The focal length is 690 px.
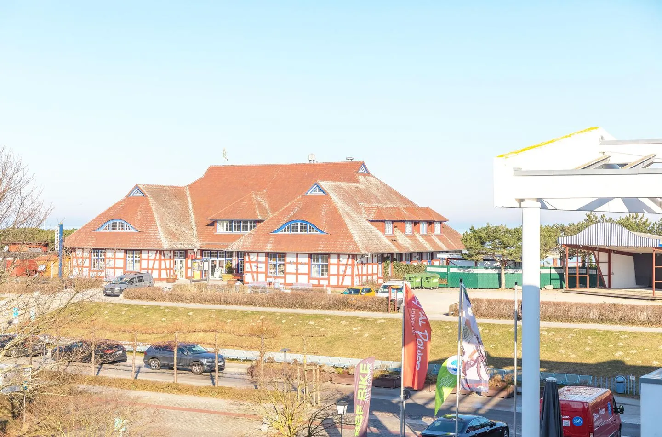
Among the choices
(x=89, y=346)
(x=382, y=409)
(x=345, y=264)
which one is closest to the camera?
(x=382, y=409)

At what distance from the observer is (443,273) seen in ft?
177

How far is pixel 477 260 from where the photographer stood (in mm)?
52156

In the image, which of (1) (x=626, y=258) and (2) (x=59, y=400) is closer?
(2) (x=59, y=400)

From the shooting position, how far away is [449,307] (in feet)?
122

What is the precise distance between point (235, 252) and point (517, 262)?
76.3 feet

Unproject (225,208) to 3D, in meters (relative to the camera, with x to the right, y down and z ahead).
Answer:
(-9.01, -0.88, 59.03)

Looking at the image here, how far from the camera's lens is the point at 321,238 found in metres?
49.5

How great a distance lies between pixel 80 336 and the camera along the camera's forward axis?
105 ft

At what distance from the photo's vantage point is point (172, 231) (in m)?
55.0

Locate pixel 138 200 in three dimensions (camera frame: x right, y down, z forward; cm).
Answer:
(-1591, -150, 5728)

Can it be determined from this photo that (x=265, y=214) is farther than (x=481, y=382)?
Yes

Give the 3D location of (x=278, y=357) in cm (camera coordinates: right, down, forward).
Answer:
(-235, 628, 3134)

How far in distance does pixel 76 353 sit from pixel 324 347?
43.2 ft

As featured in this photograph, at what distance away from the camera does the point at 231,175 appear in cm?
6488

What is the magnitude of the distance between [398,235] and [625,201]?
4514cm

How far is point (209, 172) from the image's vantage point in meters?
66.2

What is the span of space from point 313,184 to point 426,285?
11923 millimetres

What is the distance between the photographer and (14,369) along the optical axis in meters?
18.3

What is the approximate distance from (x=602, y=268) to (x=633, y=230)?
17.7 meters

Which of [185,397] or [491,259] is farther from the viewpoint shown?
[491,259]

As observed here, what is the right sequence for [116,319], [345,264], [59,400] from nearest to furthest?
[59,400]
[116,319]
[345,264]

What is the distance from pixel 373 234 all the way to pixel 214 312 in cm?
1642
